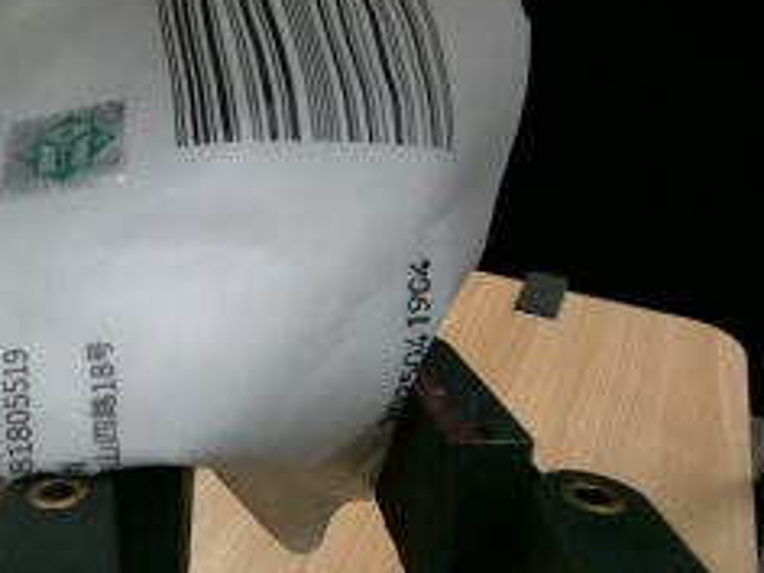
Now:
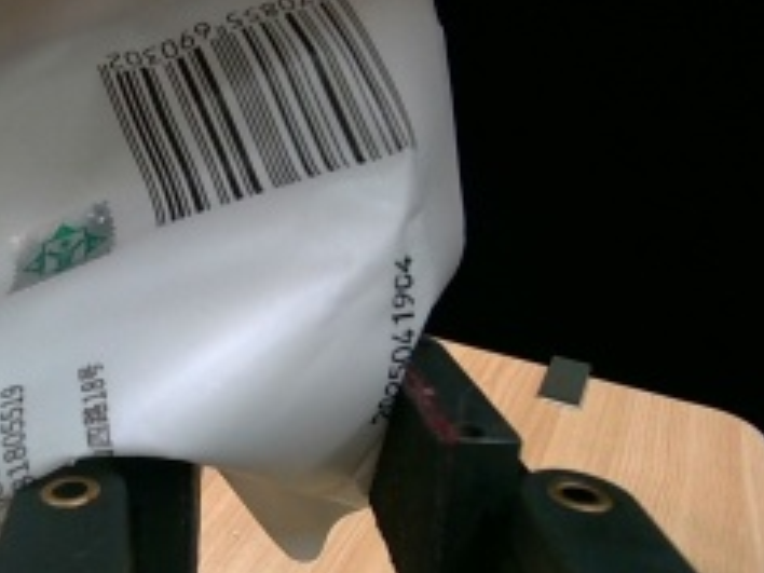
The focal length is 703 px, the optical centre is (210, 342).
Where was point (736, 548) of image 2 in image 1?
[709, 451]
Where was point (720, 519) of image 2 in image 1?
[694, 425]
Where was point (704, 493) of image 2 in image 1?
[679, 400]
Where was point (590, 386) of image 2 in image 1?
[567, 299]
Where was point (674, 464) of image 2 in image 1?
[650, 373]
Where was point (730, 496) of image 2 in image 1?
[704, 403]
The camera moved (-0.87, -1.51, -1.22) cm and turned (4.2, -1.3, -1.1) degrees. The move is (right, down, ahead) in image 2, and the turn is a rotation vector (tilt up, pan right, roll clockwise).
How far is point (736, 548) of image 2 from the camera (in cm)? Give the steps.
In image 1: (709, 451)
Lens distortion: small
Corrected for the turn = (709, 451) rotated by (-4.2, 1.3, 1.1) degrees = (738, 517)
Parallax in y = 517 − 548 = -31 px
Pixels from centre = 517 − 342 = 175 px
Depth = (focal length × move down − pixels from centre × move ahead) ÷ parallax = (703 × (-1.51) − 175 × (-1.22)) ÷ (-31) = (-1061.53 − (-213.5)) ÷ (-31) = -848.03 ÷ (-31) = 27.4 cm
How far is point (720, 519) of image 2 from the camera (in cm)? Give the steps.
In image 1: (694, 425)
Lens distortion: small
Corrected for the turn = (694, 425) rotated by (-4.2, 1.3, 1.1) degrees = (722, 489)
Parallax in y = 489 − 519 = -30 px
Pixels from centre = 489 − 342 = 147 px
Depth = (focal length × move down − pixels from centre × move ahead) ÷ parallax = (703 × (-1.51) − 147 × (-1.22)) ÷ (-30) = (-1061.53 − (-179.34)) ÷ (-30) = -882.19 ÷ (-30) = 29.4 cm
